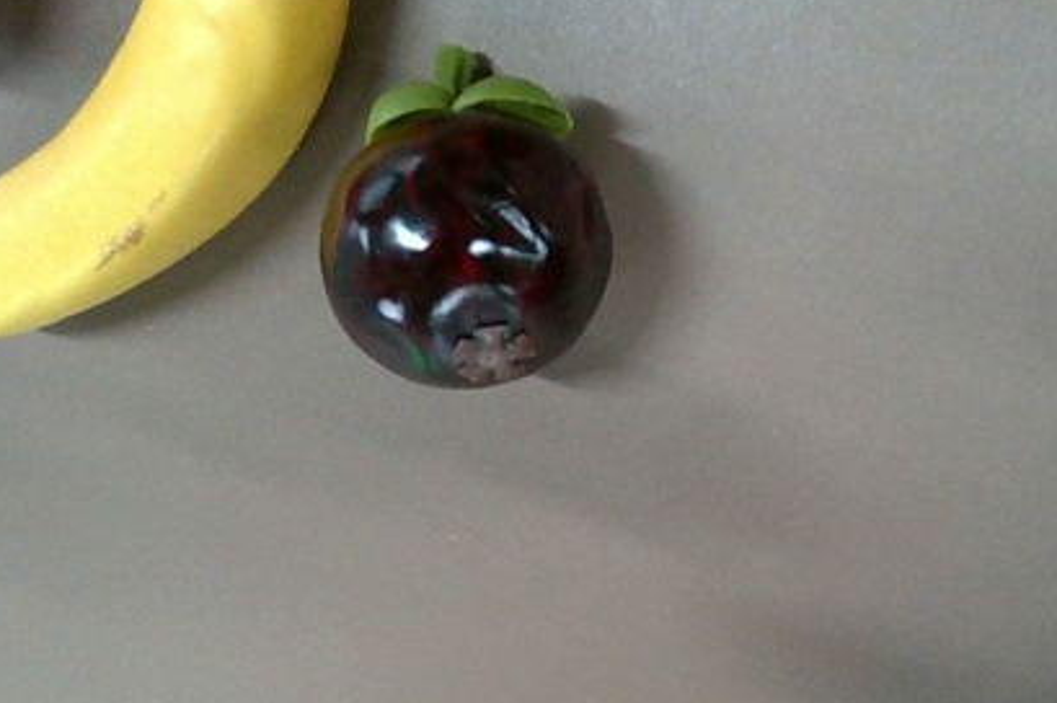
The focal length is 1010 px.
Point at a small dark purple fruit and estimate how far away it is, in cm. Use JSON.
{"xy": [469, 246], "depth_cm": 19.4}
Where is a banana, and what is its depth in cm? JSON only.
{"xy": [210, 94], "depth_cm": 21.5}
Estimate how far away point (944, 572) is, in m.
0.242
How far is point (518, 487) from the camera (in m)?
0.270
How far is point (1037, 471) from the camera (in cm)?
22.7
